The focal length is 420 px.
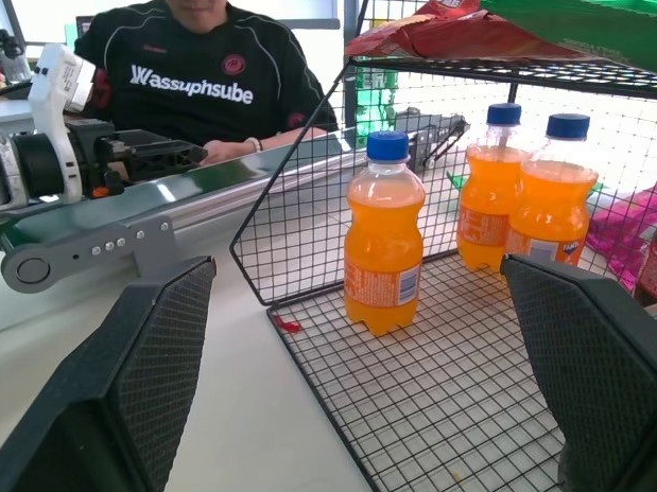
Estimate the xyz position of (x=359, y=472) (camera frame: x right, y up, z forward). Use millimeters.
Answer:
(18, -133, 244)

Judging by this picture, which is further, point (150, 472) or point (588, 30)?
point (588, 30)

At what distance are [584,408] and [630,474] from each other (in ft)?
0.036

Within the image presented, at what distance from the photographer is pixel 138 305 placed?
6.9 centimetres

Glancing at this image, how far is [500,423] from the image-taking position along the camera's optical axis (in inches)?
10.58

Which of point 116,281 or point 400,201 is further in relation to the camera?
point 116,281

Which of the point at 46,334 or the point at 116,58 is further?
the point at 116,58

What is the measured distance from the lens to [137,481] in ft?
0.207

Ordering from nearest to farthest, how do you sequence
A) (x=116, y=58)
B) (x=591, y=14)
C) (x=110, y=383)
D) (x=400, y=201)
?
1. (x=110, y=383)
2. (x=591, y=14)
3. (x=400, y=201)
4. (x=116, y=58)

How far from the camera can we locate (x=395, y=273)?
1.034ft

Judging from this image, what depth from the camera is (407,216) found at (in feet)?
0.990

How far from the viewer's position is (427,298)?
38.7 cm

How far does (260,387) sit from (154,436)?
0.246 m

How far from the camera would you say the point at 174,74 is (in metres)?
0.835

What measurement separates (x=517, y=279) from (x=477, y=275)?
1.095ft

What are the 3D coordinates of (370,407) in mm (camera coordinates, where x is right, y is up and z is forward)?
(29, -109, 283)

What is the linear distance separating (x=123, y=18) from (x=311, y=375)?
2.785 feet

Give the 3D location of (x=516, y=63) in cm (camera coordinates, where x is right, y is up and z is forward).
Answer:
(8.9, 8.7, 19.7)

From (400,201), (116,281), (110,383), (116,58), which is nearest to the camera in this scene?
(110,383)

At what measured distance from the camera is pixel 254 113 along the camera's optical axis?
888mm

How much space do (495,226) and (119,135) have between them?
0.346 meters

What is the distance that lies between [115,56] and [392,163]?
779 millimetres

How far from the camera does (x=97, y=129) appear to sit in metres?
0.335
